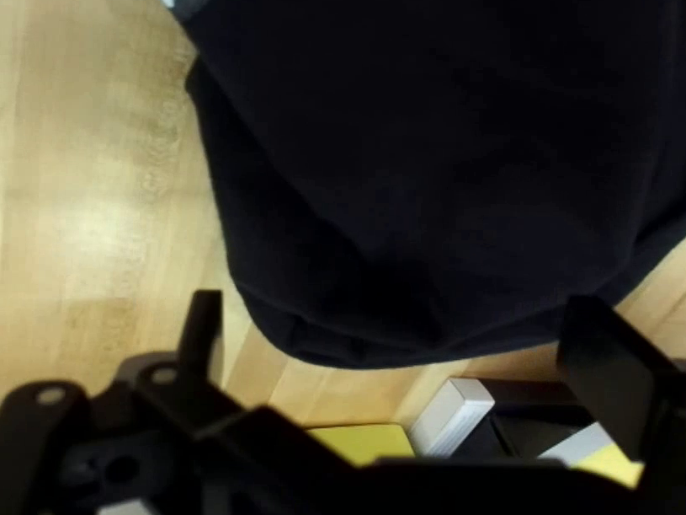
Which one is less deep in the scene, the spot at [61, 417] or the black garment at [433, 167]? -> It looks like the spot at [61, 417] is nearer.
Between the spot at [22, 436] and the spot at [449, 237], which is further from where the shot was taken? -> Probably the spot at [449, 237].
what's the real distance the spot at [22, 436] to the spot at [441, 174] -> Around 5.4 inches, point to point.
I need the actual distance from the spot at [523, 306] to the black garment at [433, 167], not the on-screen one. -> About 2.3 inches, straight-line.
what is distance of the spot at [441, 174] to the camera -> About 7.5 inches.
